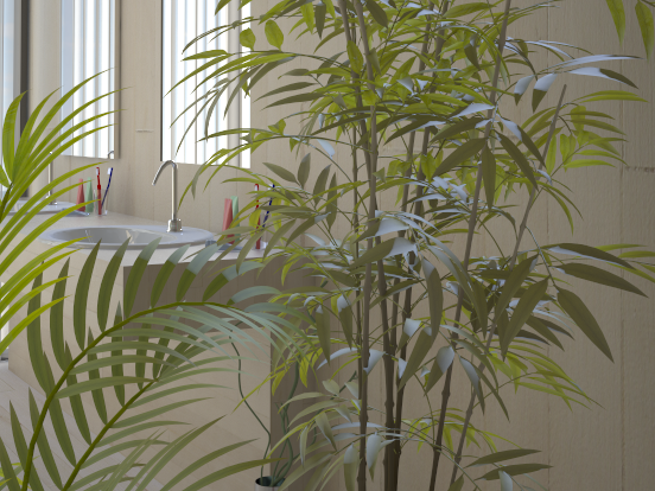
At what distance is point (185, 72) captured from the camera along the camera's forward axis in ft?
11.1

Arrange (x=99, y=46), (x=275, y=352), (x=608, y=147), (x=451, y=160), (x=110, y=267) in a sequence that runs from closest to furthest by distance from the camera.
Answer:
(x=451, y=160) < (x=110, y=267) < (x=275, y=352) < (x=608, y=147) < (x=99, y=46)

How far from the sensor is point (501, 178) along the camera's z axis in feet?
5.51

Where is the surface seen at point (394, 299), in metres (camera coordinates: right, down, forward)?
(0.10, 0.08, 1.62)

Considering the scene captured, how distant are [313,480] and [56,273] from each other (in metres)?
1.68

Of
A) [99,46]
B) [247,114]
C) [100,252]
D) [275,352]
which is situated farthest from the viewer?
[99,46]

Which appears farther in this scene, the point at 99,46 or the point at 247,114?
the point at 99,46

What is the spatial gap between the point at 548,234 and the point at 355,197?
0.54m

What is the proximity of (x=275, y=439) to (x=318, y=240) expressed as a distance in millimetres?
1187

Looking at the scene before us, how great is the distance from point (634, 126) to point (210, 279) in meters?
1.15

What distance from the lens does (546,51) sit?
201 cm

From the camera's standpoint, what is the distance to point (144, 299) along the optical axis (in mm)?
2512

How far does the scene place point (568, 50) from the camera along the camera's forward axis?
1.96 metres

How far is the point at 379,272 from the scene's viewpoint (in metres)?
1.53

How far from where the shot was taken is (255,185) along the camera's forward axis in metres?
2.76

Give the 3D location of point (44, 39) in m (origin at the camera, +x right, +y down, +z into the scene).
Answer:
(-1.29, -0.93, 4.64)

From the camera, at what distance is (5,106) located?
476cm

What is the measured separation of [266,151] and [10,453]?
1469 millimetres

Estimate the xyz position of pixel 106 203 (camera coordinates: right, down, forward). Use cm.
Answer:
(-81, -15, 382)

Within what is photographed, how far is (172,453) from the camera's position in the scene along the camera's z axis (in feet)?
3.70

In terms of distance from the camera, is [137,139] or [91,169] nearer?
[137,139]

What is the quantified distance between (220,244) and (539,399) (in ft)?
3.02

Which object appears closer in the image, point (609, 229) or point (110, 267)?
point (110, 267)
